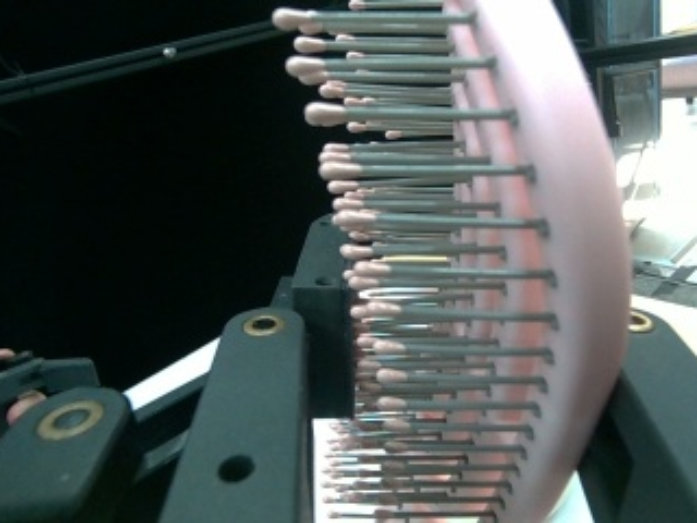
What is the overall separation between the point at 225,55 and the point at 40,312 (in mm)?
707

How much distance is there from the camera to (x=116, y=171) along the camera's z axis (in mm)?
1078

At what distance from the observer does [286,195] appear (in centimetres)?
125.3

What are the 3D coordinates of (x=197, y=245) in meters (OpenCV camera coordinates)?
(-0.367, -0.040, 1.184)

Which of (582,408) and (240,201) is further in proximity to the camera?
(240,201)

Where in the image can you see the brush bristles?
[414,271]

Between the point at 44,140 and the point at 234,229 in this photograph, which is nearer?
the point at 44,140

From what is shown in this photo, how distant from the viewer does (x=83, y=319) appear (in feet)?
3.678

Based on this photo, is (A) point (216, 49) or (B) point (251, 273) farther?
(B) point (251, 273)

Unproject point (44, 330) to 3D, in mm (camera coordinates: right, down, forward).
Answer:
(-670, 152, 1093)

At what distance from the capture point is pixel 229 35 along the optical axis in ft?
3.610

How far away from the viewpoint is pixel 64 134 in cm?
102.4

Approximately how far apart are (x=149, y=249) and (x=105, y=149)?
0.779 feet

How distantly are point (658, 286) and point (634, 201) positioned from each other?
698mm

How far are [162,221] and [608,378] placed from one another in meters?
1.181

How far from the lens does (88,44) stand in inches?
39.13

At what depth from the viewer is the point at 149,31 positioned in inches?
40.72

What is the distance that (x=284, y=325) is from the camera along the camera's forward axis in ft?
0.254
